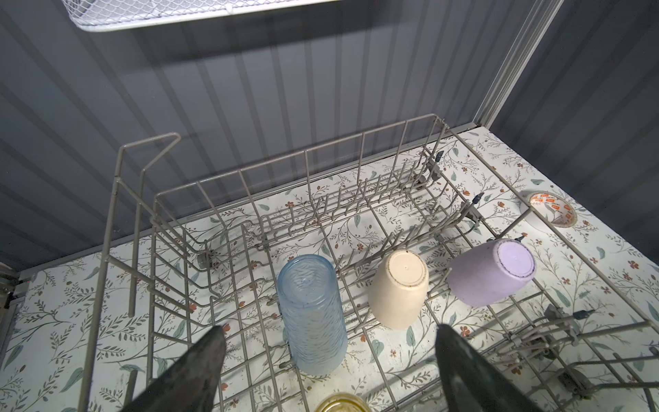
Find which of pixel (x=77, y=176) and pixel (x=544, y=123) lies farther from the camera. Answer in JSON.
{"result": "pixel (x=544, y=123)"}

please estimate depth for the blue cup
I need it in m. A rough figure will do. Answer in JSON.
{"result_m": 0.24}

